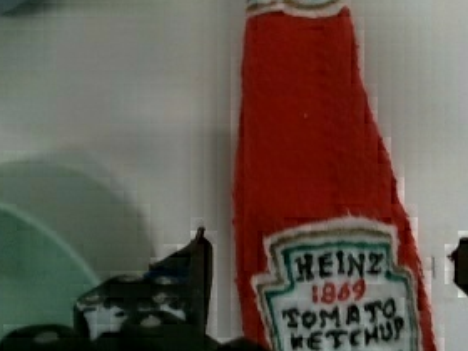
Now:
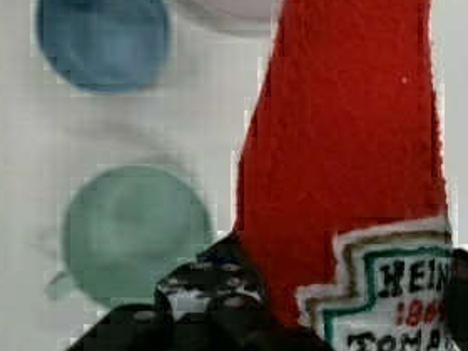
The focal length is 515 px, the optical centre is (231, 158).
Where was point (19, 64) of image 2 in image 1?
out of view
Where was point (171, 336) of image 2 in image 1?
on the gripper
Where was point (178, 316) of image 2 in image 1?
on the gripper
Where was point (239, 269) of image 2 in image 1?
on the gripper
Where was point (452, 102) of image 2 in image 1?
out of view
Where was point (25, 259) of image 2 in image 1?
out of view
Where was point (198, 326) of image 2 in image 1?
on the gripper
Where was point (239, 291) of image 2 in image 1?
on the gripper
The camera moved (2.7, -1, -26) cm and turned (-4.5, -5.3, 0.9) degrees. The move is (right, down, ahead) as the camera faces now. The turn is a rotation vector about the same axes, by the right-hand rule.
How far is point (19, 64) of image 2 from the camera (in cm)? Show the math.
Same point in image 1: out of view, so can't triangulate
Depth ≈ 48.4 cm
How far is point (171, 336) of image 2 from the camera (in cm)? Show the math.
Same point in image 1: it moves with the camera, so can't triangulate
Depth ≈ 10.3 cm
